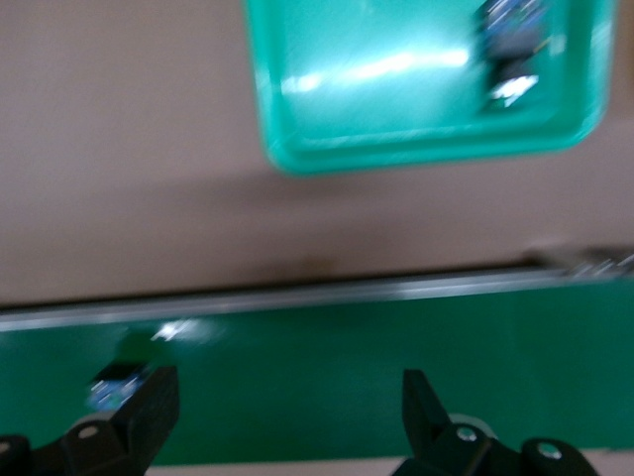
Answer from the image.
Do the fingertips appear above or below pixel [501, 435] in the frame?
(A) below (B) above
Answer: B
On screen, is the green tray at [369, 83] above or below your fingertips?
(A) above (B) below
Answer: A
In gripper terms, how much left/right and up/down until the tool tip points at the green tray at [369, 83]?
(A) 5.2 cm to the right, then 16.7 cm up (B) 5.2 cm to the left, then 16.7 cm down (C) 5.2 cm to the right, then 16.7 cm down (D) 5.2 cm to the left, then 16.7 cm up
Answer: A
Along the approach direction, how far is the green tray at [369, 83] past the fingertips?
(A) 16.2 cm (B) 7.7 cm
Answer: A
